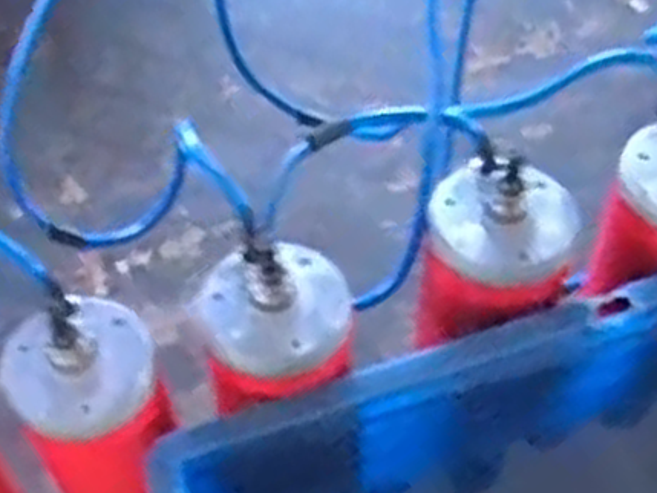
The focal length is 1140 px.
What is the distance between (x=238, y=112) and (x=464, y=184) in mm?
312

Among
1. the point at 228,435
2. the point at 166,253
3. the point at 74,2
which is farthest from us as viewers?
the point at 74,2

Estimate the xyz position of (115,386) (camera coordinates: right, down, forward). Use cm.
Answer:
(-10.2, 6.7, 53.6)

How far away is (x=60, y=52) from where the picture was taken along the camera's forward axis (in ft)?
2.825

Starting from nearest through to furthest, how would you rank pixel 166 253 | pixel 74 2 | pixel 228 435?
pixel 228 435
pixel 166 253
pixel 74 2

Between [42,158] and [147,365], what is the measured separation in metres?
0.325

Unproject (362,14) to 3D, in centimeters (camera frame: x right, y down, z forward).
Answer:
(2.6, -18.6, 93.0)

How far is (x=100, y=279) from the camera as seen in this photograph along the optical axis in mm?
774

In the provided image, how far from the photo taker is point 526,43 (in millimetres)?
900

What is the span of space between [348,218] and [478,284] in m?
0.222

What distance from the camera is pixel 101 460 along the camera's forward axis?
0.641 meters

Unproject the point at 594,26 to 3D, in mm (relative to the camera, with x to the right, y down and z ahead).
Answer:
(205, -170, 910)

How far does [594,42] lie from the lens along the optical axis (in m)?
0.906

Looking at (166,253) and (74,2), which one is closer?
(166,253)

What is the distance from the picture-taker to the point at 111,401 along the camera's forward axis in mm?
530

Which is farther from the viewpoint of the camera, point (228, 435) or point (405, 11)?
point (405, 11)

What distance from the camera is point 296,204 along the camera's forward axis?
816 millimetres

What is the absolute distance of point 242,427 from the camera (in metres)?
0.557

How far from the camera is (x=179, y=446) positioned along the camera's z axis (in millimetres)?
538

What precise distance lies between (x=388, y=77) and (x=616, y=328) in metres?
0.370

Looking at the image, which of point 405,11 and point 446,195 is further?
point 405,11

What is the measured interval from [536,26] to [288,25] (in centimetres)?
19.3

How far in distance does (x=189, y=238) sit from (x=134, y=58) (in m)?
0.173
